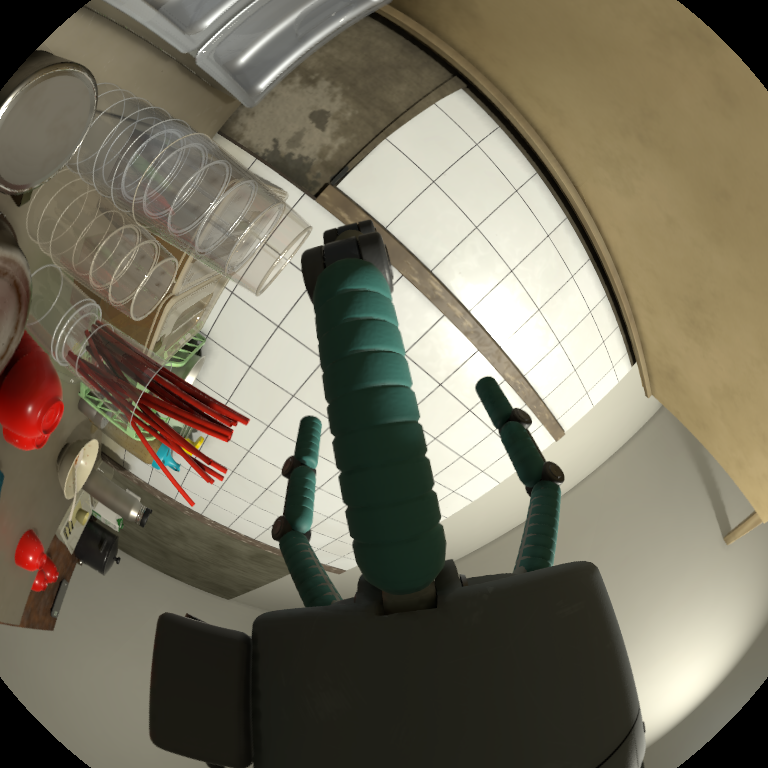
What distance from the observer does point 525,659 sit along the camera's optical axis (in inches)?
0.97

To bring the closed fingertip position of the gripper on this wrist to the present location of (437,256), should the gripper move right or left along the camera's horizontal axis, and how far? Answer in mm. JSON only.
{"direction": "right", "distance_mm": 90}

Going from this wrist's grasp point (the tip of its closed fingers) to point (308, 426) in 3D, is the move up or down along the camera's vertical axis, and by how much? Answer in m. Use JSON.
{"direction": "down", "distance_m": 0.042}

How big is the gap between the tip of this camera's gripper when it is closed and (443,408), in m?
0.479

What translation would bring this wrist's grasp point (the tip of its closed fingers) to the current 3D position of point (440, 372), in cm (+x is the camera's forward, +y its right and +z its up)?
(40.6, 11.3, 0.9)

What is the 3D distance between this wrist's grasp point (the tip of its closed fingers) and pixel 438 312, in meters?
0.370

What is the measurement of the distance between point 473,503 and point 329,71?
4.520ft

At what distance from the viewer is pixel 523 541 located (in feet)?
0.322

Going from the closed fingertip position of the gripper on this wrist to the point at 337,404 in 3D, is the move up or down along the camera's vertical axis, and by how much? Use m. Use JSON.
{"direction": "down", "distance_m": 0.017}

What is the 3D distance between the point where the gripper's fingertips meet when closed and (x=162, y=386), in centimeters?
23.8

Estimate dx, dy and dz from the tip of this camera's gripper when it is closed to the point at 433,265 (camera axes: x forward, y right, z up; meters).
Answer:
(0.291, 0.083, 0.189)

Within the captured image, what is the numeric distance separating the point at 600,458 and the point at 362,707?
1503 mm

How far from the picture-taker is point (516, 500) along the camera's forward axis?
1.139 metres

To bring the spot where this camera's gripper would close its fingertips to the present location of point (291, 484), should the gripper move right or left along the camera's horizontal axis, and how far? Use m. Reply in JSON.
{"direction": "left", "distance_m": 0.054}

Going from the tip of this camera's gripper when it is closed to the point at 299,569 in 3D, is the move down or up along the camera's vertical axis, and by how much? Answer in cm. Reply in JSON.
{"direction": "down", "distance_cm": 9.6}

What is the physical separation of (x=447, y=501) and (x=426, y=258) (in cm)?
69.4

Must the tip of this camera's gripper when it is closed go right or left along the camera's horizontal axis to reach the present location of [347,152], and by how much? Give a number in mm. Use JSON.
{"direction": "left", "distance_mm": 59}

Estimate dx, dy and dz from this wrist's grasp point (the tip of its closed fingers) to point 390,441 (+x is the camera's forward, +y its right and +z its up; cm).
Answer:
(-13.3, -0.1, -2.3)

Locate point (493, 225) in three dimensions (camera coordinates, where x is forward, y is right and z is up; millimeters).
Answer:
(432, 191, 277)

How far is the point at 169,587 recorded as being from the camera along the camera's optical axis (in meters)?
1.450
